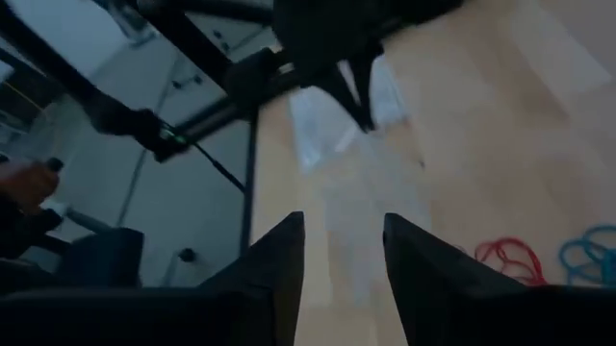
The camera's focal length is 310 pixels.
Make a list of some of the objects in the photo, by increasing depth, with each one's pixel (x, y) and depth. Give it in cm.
red string: [484, 250], 26.3 cm
clear plastic bag: [371, 182], 36.0 cm

